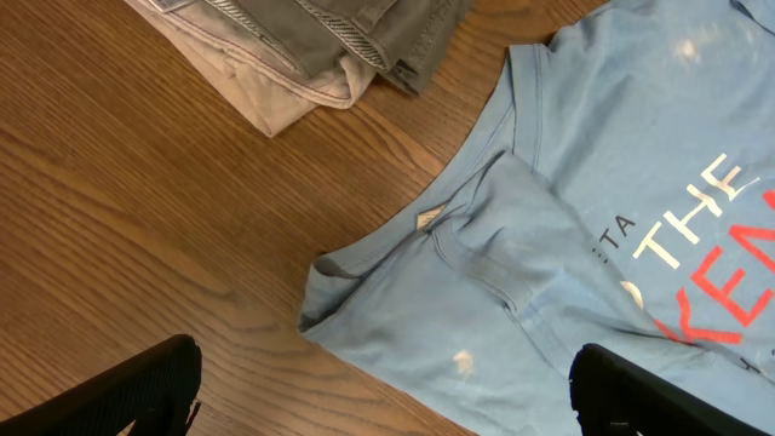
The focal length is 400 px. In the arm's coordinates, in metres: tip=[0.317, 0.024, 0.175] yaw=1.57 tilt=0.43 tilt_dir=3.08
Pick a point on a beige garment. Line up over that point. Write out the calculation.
Beige garment: at (254, 78)
Where the gripper would land: (380, 259)
Gap right in the picture ~ -0.079 m
Gap up in the picture ~ 0.117 m
Picture right, in the arm's axes = (cos(yaw), sin(yaw)) = (cos(1.57), sin(1.57)) = (0.001, 1.000)
Picture up, in the arm's axes = (-sin(yaw), cos(yaw)) = (-1.000, 0.001)
Move = gap right * picture right + gap up * picture up = -0.079 * (0.001, 1.000) + 0.117 * (-1.000, 0.001) = (-0.117, -0.079) m
Target = tip + move = (0.317, 0.024) + (-0.117, -0.079) = (0.200, -0.055) m
Distance to move = sqrt((-0.117)**2 + (-0.079)**2) = 0.141 m
Lined up to begin with (within 0.02 m)? 0.141 >= 0.02, so no
